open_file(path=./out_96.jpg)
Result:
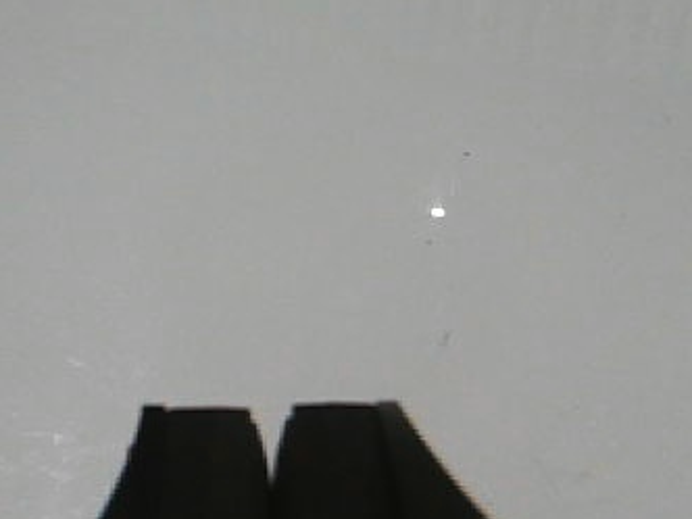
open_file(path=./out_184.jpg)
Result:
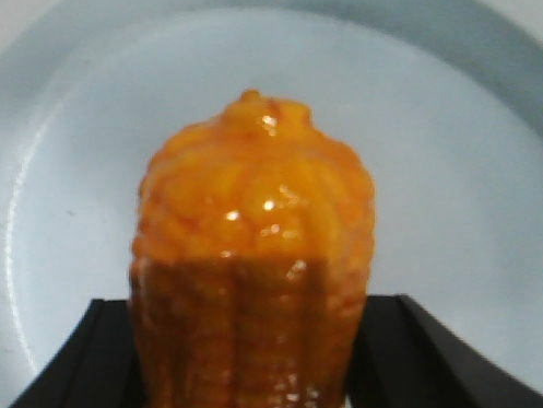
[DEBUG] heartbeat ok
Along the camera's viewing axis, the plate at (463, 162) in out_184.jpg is 5 inches out.
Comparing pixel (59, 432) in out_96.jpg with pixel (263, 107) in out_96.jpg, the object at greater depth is pixel (263, 107) in out_96.jpg.
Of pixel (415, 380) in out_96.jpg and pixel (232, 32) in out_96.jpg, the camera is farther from pixel (232, 32) in out_96.jpg.
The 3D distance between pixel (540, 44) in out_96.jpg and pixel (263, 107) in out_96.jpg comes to 6 inches.
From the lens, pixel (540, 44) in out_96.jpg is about 21 inches away.
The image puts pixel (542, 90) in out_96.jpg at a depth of 19 inches.
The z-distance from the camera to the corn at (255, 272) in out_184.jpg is 3 inches.
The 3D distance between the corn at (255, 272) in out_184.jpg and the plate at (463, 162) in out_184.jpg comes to 3 inches.
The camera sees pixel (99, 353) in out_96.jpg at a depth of 13 inches.
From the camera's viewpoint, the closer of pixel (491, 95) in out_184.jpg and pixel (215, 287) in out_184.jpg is pixel (215, 287) in out_184.jpg.
